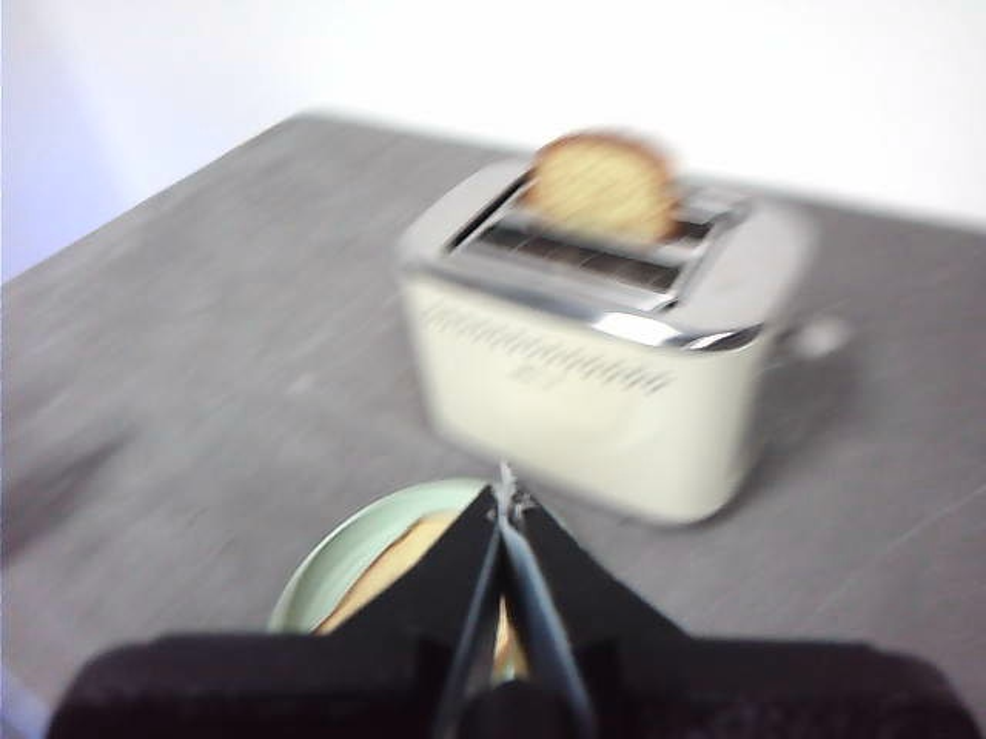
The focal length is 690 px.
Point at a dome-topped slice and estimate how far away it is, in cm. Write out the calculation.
Pixel: (601, 183)
Edge pixels: (531, 166), (677, 208)
Size in the image = √((677 − 531)² + (208 − 166)²) = 152 px
True size ≈ 10.4 cm
Depth = focal length × true size / size in the image = 690 × 10.4 / 152 = 47.2 cm
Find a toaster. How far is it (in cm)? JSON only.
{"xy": [601, 362], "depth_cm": 40.3}
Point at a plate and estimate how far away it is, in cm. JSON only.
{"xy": [330, 561], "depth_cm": 47.7}
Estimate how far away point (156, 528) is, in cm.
53.2
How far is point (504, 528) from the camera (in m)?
0.112
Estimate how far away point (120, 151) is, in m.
1.347
